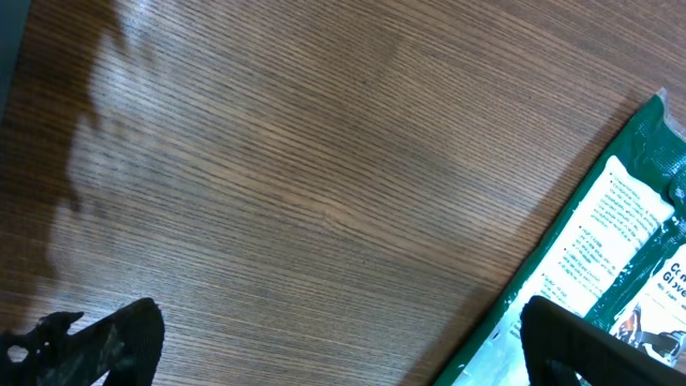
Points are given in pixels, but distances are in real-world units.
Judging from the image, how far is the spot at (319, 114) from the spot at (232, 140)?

About 43 mm.

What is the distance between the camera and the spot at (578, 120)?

194 mm from the camera.

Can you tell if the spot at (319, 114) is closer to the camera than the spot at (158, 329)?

No

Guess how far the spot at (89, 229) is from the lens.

About 155 mm from the camera.

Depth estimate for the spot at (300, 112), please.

It's about 165 mm away.

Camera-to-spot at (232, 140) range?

Roughly 161 mm from the viewpoint.

